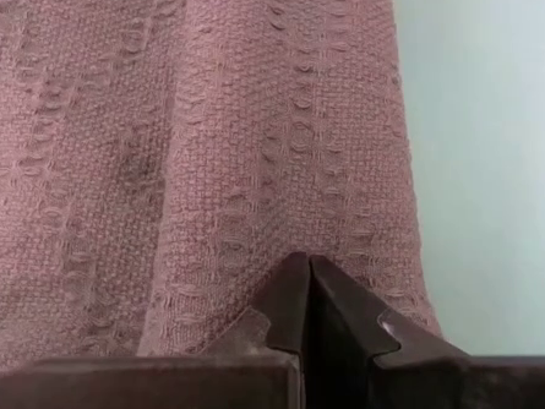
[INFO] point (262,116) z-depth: 0.11 metres
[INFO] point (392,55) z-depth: 0.13 metres
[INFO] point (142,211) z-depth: 0.12 metres
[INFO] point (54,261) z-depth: 0.11 metres
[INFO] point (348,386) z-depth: 0.07 metres
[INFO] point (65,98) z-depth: 0.13 metres
